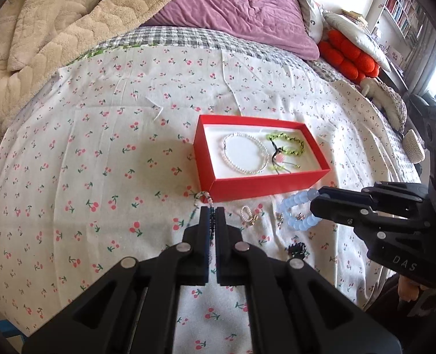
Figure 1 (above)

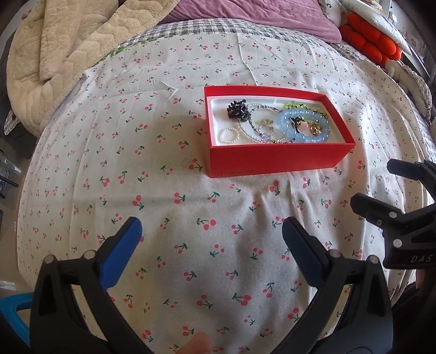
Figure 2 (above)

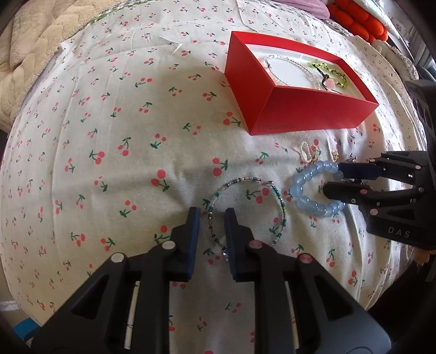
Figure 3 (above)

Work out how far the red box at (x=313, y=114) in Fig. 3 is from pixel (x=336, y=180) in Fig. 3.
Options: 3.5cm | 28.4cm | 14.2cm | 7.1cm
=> 7.1cm
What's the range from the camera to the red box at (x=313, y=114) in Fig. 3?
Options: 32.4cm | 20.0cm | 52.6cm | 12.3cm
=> 12.3cm
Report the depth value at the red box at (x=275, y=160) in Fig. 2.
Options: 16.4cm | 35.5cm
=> 16.4cm
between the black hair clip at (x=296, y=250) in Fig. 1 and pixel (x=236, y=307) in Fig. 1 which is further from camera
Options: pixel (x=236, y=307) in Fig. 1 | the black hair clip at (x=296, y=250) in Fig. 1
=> the black hair clip at (x=296, y=250) in Fig. 1
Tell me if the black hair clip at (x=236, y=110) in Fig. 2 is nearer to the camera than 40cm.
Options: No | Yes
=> Yes
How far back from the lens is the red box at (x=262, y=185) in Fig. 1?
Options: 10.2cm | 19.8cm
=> 19.8cm
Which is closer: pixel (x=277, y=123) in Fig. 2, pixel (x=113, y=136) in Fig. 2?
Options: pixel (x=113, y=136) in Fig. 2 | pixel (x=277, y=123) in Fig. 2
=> pixel (x=277, y=123) in Fig. 2
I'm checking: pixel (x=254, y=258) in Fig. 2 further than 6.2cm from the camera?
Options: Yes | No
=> Yes
